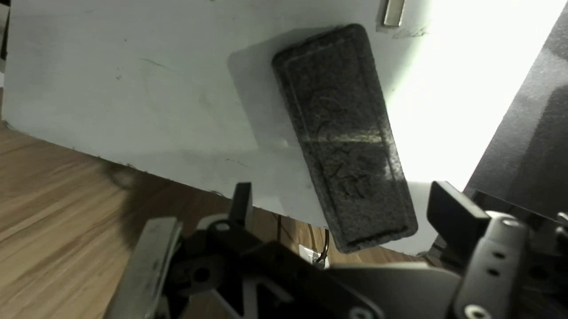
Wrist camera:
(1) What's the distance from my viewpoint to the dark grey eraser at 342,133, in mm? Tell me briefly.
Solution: It's about 197 mm away.
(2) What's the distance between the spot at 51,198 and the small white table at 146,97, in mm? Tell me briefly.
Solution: About 541 mm.
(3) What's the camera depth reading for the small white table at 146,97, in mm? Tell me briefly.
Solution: It's about 209 mm away.
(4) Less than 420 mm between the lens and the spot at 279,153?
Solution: Yes.
